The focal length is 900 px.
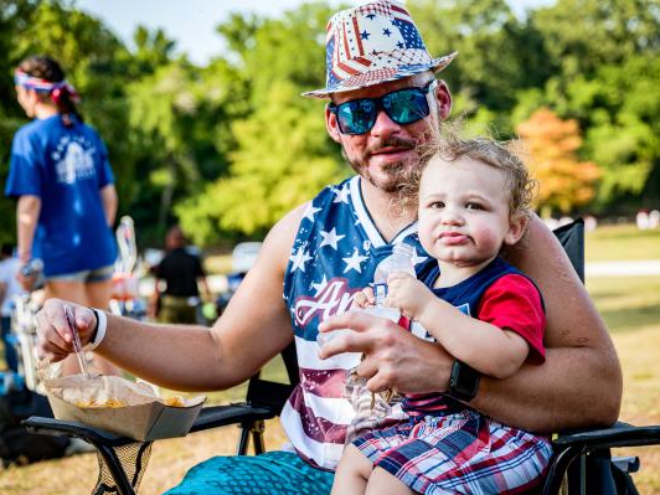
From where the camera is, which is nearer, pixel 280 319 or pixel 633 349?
pixel 280 319

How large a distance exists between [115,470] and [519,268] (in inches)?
40.3

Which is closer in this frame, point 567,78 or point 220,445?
point 220,445

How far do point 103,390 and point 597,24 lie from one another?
61.1 meters

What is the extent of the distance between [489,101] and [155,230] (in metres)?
22.0

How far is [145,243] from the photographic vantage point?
51100 mm

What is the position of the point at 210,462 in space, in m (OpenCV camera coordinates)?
(-0.31, 0.55, 2.32)

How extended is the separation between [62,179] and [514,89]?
53545 mm

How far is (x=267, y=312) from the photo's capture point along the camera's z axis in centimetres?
254

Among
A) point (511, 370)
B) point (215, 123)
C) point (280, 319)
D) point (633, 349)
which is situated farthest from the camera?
point (215, 123)

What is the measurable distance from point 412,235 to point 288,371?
65 cm

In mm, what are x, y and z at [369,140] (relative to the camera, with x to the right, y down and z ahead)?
(102, -277, 2344)

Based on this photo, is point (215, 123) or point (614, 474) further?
point (215, 123)

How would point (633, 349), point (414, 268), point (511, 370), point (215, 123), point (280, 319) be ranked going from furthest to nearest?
point (215, 123), point (633, 349), point (280, 319), point (414, 268), point (511, 370)

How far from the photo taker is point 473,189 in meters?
1.92

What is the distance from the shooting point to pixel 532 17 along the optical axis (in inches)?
2376

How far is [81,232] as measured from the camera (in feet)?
17.3

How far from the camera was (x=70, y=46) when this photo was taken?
25950 millimetres

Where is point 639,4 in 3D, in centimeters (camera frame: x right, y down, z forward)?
(2028, -1593, 5877)

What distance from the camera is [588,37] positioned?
58.5 meters

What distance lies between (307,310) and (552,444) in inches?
29.3

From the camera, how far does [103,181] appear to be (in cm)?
556

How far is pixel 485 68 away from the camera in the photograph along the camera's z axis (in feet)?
181
